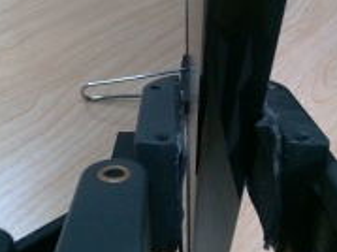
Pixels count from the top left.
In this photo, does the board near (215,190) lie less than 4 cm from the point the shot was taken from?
no
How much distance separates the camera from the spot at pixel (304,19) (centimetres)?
42.2 cm
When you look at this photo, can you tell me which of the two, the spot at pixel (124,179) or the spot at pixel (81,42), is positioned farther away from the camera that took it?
the spot at pixel (81,42)
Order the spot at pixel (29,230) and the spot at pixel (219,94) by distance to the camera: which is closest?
the spot at pixel (219,94)
